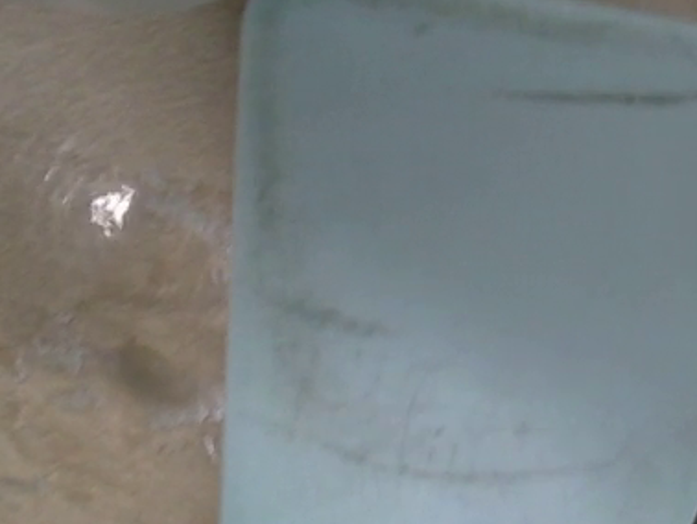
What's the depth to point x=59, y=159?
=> Estimated at 10.6 cm.
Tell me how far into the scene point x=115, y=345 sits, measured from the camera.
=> Somewhere near 11.6 cm.
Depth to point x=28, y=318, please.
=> 11.6 cm from the camera.
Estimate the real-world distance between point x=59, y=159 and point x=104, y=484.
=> It's about 5.6 cm.
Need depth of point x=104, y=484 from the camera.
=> Roughly 12.7 cm.
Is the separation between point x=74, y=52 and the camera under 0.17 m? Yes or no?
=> Yes
